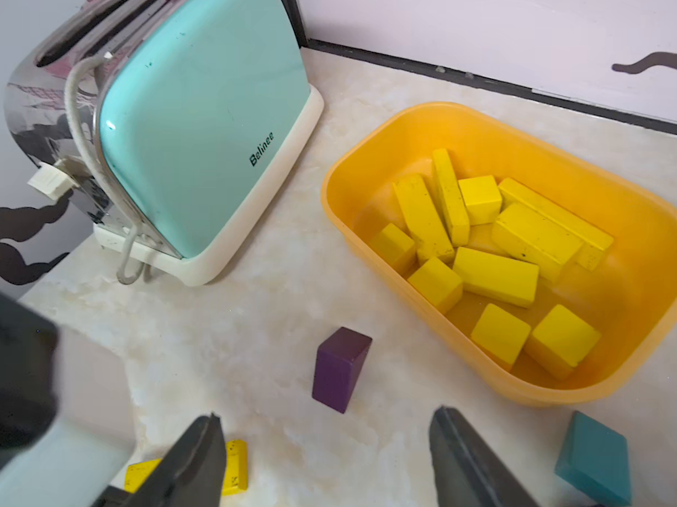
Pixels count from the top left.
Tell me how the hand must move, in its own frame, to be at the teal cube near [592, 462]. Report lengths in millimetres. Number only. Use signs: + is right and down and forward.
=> [+146, +114, +67]
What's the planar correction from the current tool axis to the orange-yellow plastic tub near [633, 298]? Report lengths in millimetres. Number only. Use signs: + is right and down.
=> [+222, +79]
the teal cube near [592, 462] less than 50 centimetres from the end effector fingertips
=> Yes
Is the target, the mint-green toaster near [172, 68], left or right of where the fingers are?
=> left
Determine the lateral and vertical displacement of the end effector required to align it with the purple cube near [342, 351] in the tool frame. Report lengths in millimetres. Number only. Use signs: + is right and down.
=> [+10, +118]
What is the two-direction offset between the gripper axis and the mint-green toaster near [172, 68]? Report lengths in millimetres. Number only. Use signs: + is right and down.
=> [-120, -60]
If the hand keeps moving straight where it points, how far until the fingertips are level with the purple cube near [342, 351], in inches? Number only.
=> 6
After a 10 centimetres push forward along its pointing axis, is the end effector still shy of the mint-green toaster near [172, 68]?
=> Yes
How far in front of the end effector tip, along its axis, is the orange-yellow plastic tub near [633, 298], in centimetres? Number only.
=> 16
